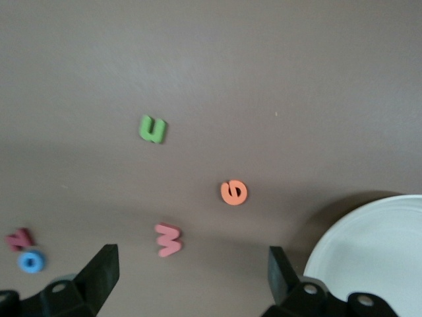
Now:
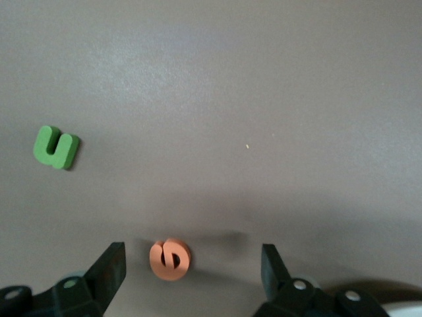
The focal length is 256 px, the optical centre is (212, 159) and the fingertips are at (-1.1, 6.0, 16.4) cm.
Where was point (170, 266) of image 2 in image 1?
[234, 195]
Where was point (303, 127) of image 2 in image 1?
[312, 97]
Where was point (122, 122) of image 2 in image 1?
[193, 109]
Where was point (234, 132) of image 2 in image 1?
[266, 105]
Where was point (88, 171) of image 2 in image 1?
[174, 144]
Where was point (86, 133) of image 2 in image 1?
[171, 119]
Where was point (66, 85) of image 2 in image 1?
[154, 88]
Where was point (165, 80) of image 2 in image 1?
[217, 77]
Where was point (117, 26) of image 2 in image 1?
[182, 45]
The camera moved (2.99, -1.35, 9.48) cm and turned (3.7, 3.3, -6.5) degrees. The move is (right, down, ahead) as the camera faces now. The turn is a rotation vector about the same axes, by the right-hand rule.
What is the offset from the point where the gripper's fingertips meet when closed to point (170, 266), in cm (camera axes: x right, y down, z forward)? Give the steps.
Match in image 1: (234, 195)
Lens distortion: small
Corrected for the turn = (234, 195) rotated by (-3.7, -3.3, 6.5) degrees = (214, 213)
Disparity in y = 213 - 266 = -53 px
Pixels from centre = 213 - 159 = 54 px
Depth = (focal length * move down - pixels from centre * move ahead) / disparity = (256 * (-1.35) - 54 * 9.48) / (-53) = (-345.6 - 511.92) / (-53) = -857.52 / (-53) = 16.2 cm
Right of the camera = (x - centre x) * depth / focal length = (170 - 212) * 16.2 / 256 = -2.7 cm
Down from the camera = (y - centre y) * depth / focal length = (266 - 159) * 16.2 / 256 = 6.8 cm
From the fingertips = (right, down, depth) - fingertips = (-2.7, 6.8, 16.2) - (-1.1, 6.0, 16.4) = (-1.6, 0.8, -0.2) cm
Between the fingers? yes
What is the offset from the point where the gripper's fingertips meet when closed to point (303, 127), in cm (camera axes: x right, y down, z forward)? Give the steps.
Match in image 1: (312, 97)
Lens distortion: small
Corrected for the turn = (312, 97) rotated by (-3.7, -3.3, 6.5) degrees = (300, 126)
Disparity in x = 300 - 303 = -3 px, too small to triangulate
Depth by eye: about 16.4 cm
Right of the camera = (x - centre x) * depth / focal length = (303 - 212) * 16.4 / 256 = 5.8 cm
Down from the camera = (y - centre y) * depth / focal length = (127 - 159) * 16.4 / 256 = -2.0 cm
From the fingertips = (right, down, depth) - fingertips = (5.8, -2.0, 16.4) - (-1.1, 6.0, 16.4) = (6.9, -8.0, 0.0) cm
Between the fingers? no
